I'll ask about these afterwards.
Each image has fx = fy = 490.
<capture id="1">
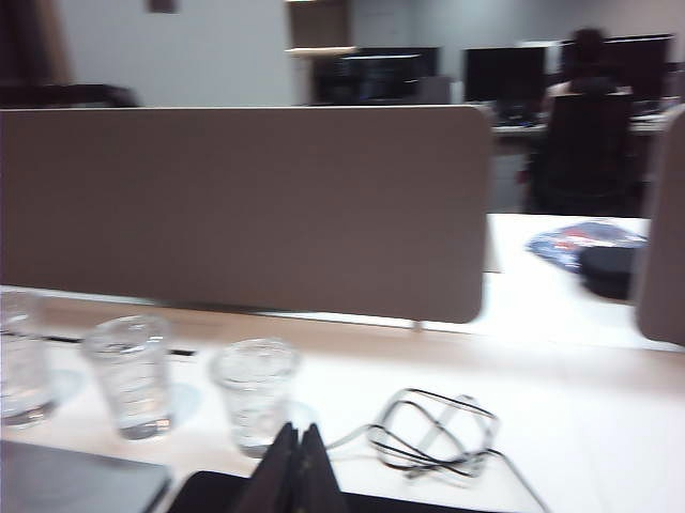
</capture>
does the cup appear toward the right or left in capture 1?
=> left
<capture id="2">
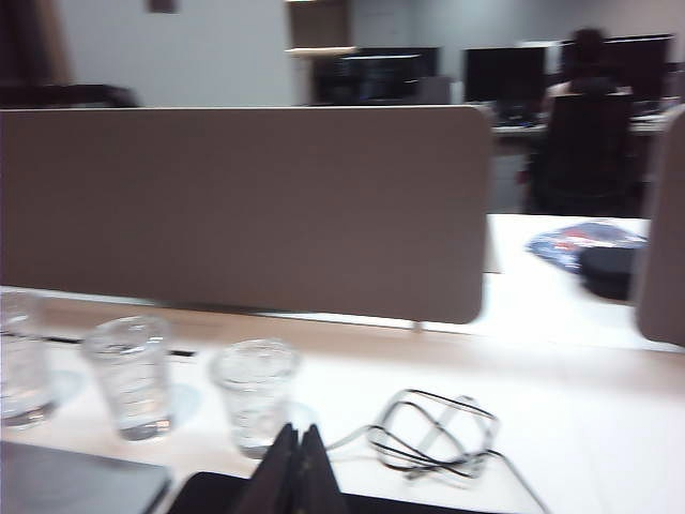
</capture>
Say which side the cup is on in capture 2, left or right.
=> left
